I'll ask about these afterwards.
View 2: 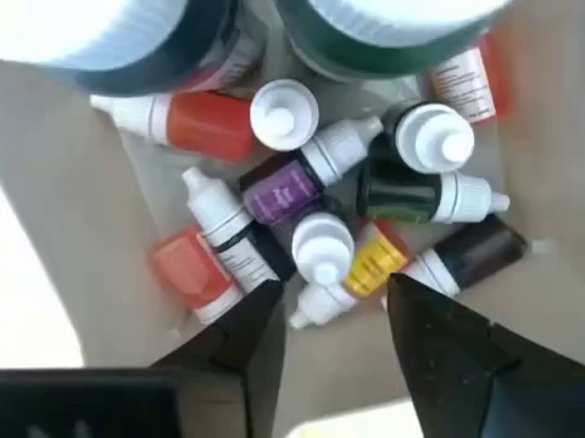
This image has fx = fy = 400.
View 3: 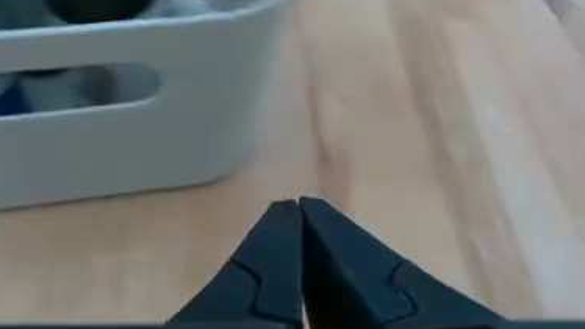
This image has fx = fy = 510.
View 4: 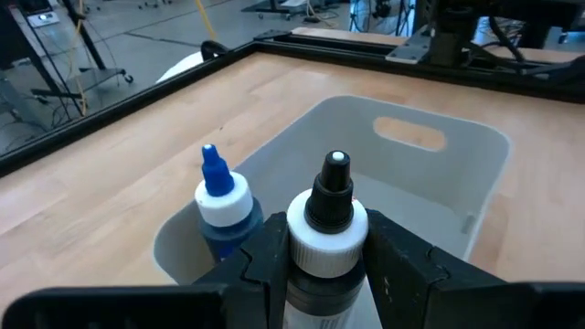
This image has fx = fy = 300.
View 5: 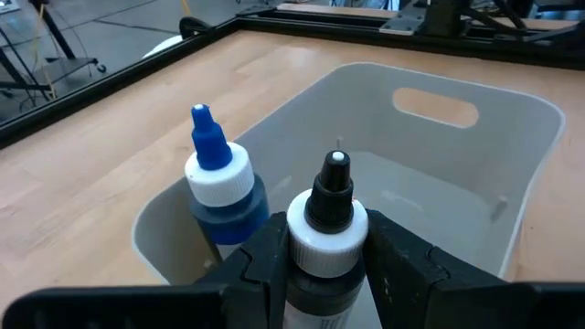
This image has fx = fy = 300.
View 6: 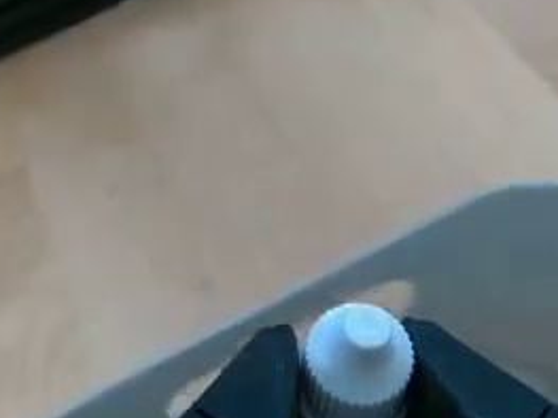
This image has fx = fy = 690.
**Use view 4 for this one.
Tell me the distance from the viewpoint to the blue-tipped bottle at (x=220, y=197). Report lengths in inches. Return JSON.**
{"estimate_in": 5.6}

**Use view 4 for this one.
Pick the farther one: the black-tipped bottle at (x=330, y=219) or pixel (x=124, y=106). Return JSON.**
{"estimate": "pixel (x=124, y=106)"}

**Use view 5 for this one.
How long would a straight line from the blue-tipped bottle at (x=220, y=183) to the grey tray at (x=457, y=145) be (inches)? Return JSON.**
{"estimate_in": 7.0}

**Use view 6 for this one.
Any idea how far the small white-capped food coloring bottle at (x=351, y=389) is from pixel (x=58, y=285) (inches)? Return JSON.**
{"estimate_in": 7.3}

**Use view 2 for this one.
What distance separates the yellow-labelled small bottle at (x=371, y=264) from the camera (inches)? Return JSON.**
{"estimate_in": 4.9}

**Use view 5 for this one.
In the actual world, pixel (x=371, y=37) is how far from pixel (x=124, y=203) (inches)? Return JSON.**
{"estimate_in": 15.9}

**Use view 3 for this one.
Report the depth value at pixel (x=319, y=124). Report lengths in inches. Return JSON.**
{"estimate_in": 8.5}

